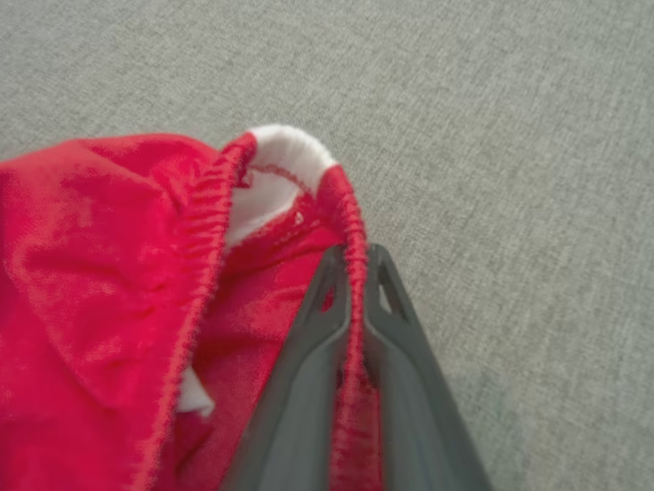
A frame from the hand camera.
Depth estimate for the spot at (320, 120), please. Measure in cm. ~13.4 cm
The spot at (224, 397) and the spot at (320, 120): distance in cm? ~8.3 cm
Distance of the spot at (186, 152) from the lens in cm? ~10.5 cm
